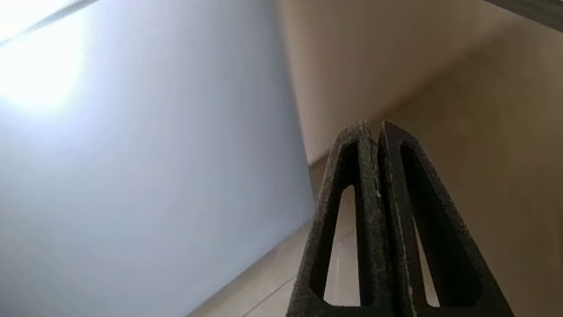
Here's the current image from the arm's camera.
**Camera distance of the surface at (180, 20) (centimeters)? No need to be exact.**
About 80 centimeters.

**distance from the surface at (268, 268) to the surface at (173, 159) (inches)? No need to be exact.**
About 18 inches.

